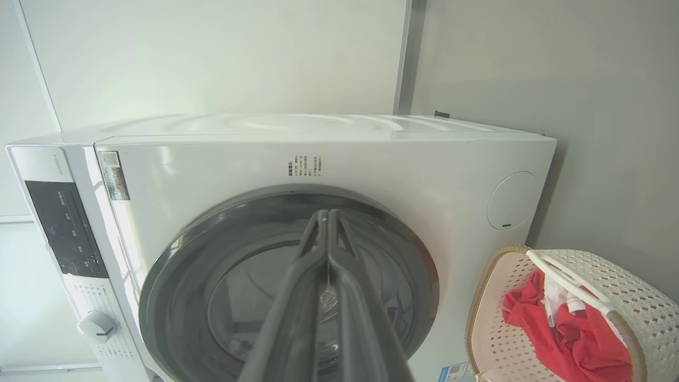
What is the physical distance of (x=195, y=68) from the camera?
2.571 feet

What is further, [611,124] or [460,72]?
[460,72]

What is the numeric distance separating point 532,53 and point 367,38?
1.697 feet

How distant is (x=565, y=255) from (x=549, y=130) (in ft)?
0.818

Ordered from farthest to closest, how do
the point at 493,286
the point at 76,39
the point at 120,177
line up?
the point at 76,39 → the point at 493,286 → the point at 120,177

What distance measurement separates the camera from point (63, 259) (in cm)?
40.9

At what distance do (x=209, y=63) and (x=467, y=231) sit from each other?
859 mm

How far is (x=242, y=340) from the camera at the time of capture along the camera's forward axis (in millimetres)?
488

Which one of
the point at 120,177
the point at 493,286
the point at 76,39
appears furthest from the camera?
the point at 76,39

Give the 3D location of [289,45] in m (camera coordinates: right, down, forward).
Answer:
(-0.161, -0.521, 0.812)

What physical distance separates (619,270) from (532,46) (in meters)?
0.436

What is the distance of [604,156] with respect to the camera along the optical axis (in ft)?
1.256

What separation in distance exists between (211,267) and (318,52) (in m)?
0.753

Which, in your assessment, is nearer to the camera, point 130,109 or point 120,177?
point 120,177

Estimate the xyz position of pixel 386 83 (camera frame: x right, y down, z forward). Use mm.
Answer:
(163, -449, 910)

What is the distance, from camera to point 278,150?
1.170 ft

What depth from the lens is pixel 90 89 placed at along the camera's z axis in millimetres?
749

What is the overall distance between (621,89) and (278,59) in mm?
821

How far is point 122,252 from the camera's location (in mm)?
390

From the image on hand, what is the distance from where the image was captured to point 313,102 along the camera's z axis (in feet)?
2.921

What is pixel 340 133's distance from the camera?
1.363 feet

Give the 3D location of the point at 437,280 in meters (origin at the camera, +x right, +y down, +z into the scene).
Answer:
(0.172, 0.122, 0.461)

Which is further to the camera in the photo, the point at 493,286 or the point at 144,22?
the point at 144,22
